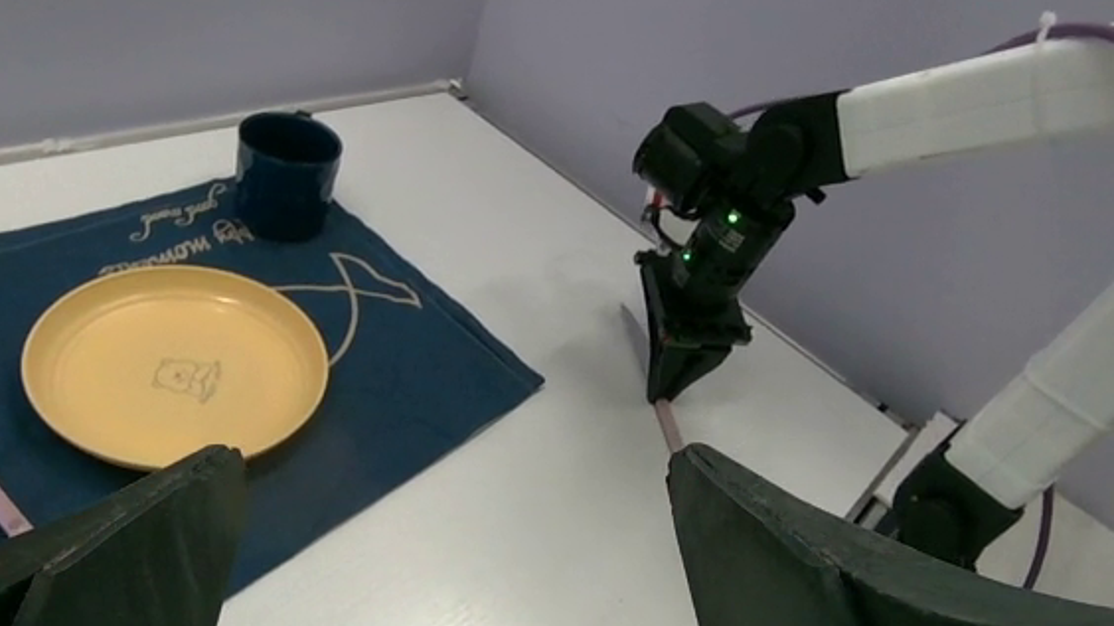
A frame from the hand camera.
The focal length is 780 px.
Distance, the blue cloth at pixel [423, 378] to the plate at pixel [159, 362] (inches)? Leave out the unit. 7.8
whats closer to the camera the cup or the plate plate
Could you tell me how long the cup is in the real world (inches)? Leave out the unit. 4.6
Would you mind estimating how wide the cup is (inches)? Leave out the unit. 3.2
